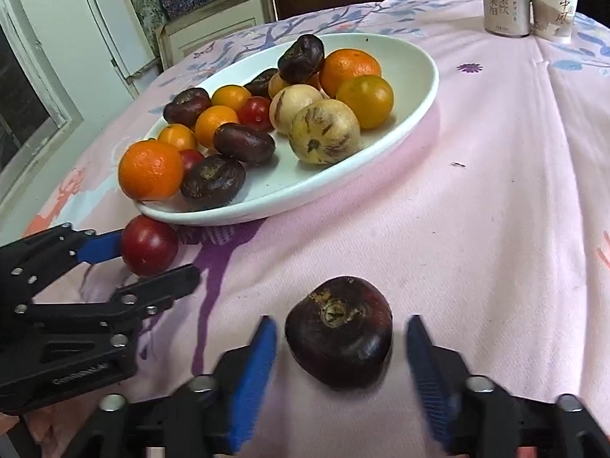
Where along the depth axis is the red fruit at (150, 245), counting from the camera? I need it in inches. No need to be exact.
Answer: 6 inches.
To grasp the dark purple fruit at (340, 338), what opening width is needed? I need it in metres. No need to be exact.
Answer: 0.04 metres.
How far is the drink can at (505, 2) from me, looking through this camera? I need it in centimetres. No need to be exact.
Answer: 27 centimetres.
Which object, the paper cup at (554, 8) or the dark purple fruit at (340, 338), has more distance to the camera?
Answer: The paper cup.
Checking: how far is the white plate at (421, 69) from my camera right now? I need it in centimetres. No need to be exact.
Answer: 20 centimetres.
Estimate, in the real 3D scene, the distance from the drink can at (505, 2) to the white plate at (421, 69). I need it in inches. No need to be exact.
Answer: 9 inches.
